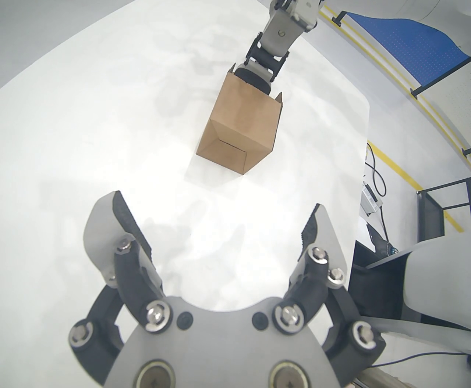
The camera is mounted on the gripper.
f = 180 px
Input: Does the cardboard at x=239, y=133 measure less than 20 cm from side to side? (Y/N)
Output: Y.
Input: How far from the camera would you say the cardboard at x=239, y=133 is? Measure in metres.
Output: Approx. 0.201 m.
